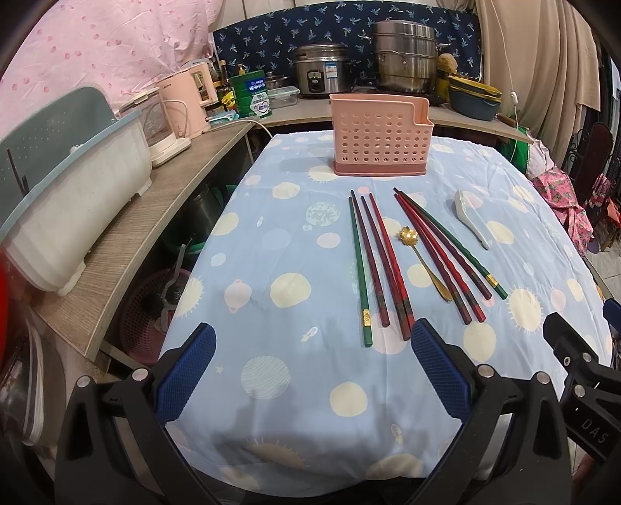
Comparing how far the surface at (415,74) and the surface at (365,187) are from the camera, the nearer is the surface at (365,187).
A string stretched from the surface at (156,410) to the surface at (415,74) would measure 106.7 centimetres.
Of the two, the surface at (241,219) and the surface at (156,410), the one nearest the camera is the surface at (156,410).
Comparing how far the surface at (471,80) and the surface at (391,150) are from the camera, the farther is the surface at (471,80).
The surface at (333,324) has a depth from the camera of 23.6 centimetres.
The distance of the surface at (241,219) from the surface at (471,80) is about 129.0 centimetres.
